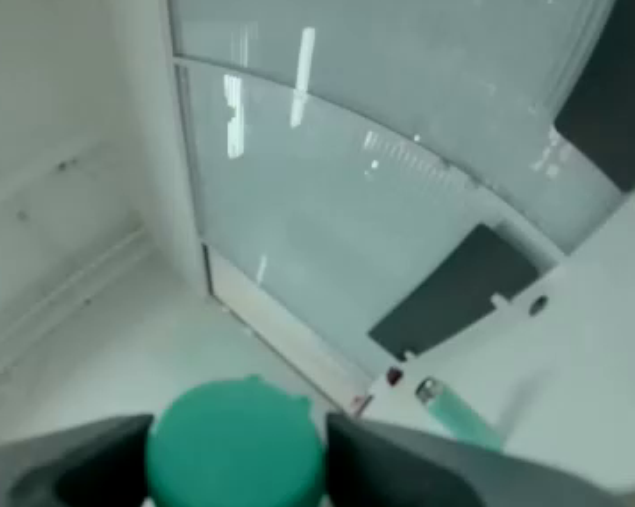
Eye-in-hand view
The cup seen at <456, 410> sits 0.44 meters from the camera.
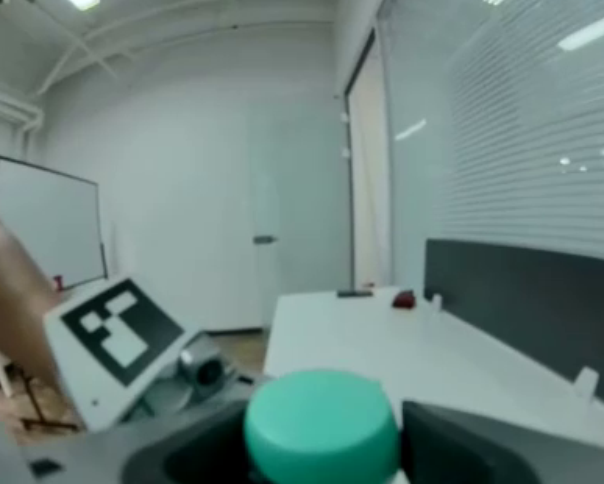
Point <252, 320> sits 2.41 meters from the camera.
